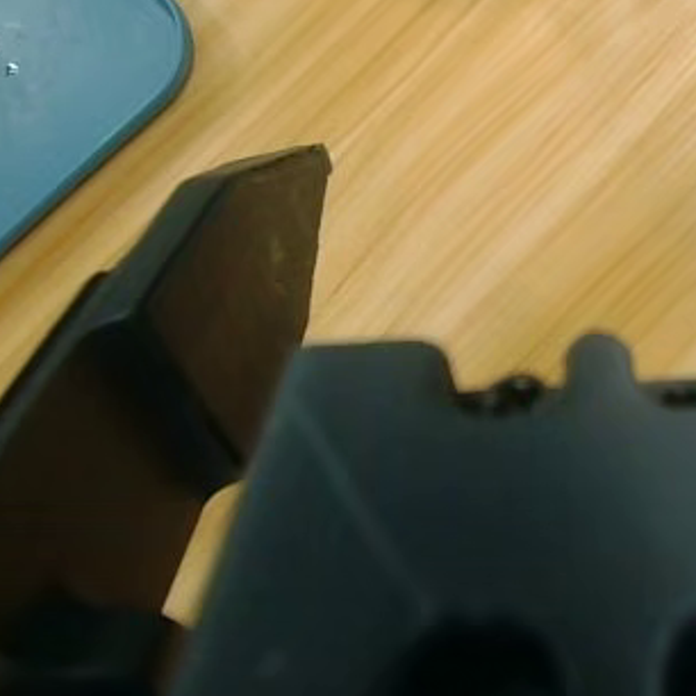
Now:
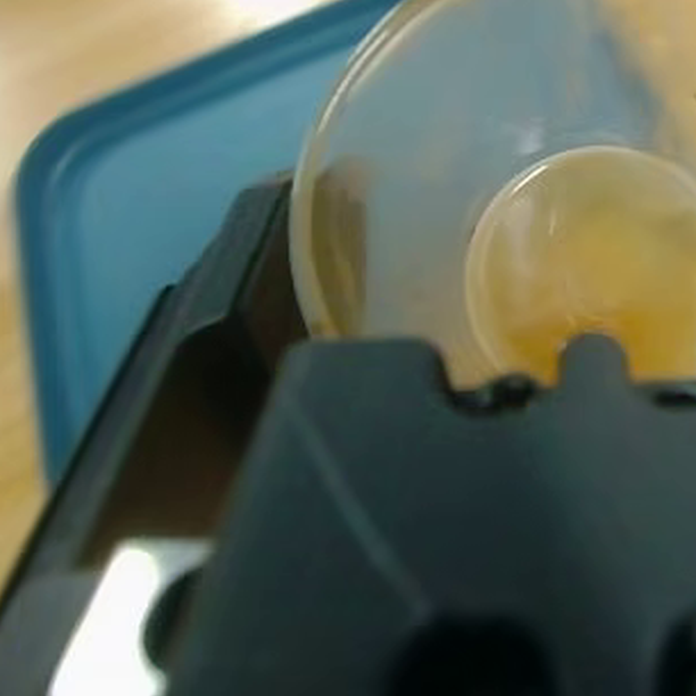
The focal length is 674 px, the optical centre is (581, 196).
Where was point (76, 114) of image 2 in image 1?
out of view
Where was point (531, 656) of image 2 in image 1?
on the gripper
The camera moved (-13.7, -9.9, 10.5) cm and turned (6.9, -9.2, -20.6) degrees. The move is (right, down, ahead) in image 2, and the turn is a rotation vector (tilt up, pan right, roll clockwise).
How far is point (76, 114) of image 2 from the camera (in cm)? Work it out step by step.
Same point in image 1: out of view, so can't triangulate
Estimated depth ≈ 26.6 cm
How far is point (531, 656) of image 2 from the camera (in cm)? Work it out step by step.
Same point in image 1: it moves with the camera, so can't triangulate
Estimated depth ≈ 4.2 cm
